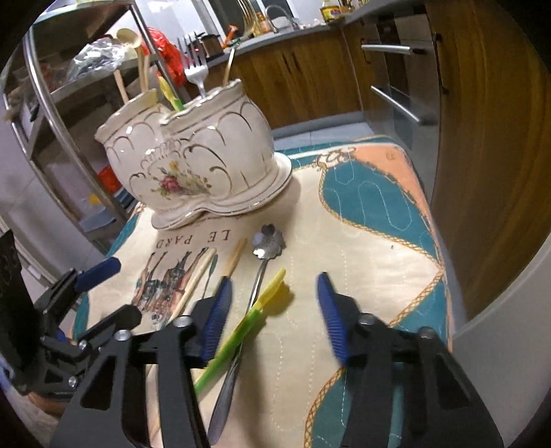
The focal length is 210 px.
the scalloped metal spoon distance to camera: 6.5 inches.
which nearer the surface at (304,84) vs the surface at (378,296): The surface at (378,296).
